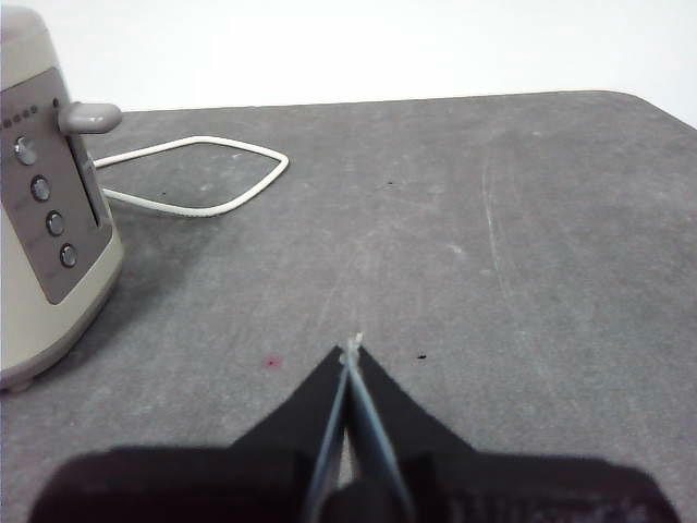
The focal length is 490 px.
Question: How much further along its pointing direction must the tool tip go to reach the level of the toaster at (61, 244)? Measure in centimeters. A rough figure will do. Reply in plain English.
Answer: Ignoring sideways offset, the toaster at (61, 244) is ahead of the fingertips along the gripper's axis by 14 cm.

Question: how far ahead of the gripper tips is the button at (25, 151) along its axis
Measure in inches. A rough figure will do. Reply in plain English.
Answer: Counting only the direction the gripper points, the button at (25, 151) is ahead of the jaw tips by 5 in.

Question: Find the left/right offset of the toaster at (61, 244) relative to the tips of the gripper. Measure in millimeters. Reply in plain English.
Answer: The lateral shift required before the jaws line up with the toaster at (61, 244) is 163 mm to the left.

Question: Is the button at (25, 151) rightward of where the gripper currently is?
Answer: no

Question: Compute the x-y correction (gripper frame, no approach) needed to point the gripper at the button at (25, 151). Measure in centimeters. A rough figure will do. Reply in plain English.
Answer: In the gripper's frame, pointing the fingers straight at the button at (25, 151) calls for a shift of 16 cm to the left and 3 cm up.

